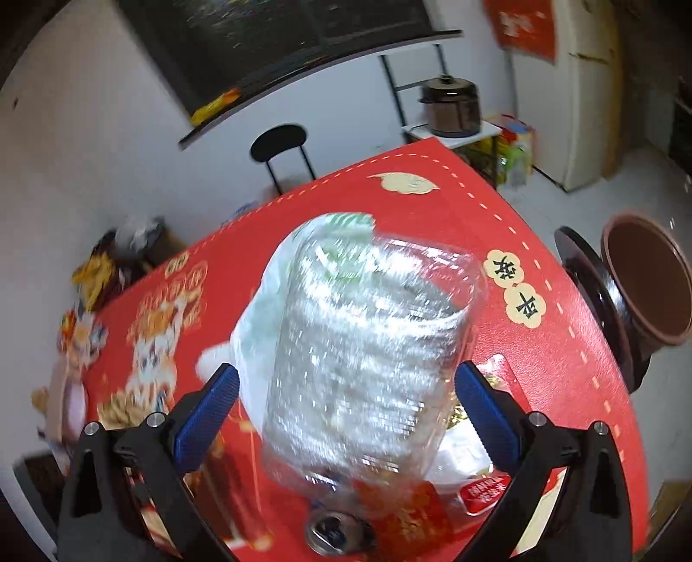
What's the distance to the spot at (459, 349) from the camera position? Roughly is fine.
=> Approximately 13 cm
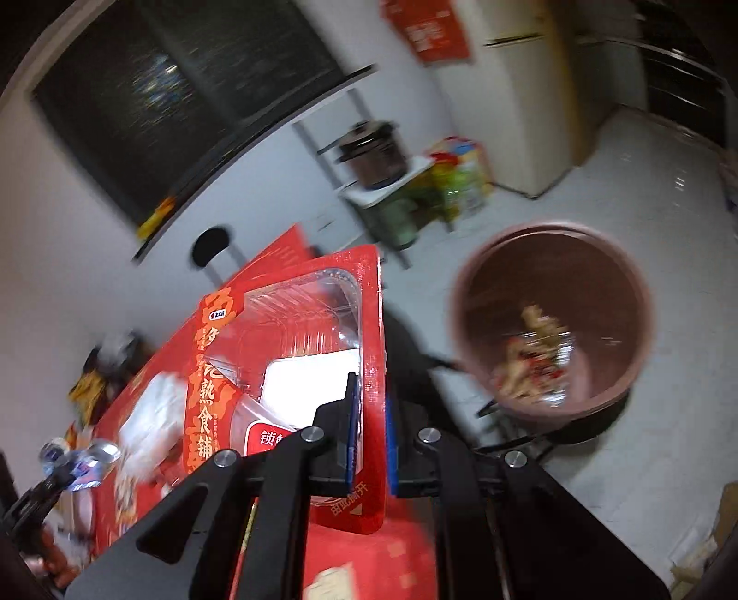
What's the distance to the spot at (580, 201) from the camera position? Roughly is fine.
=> Approximately 110 cm
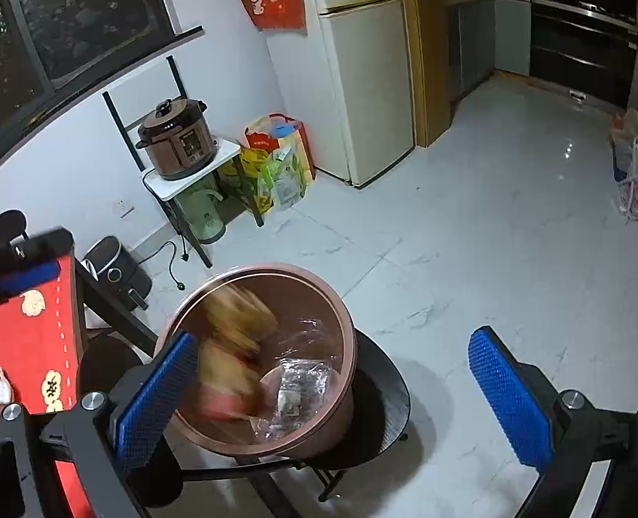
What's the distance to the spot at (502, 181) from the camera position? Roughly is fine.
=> Approximately 145 cm
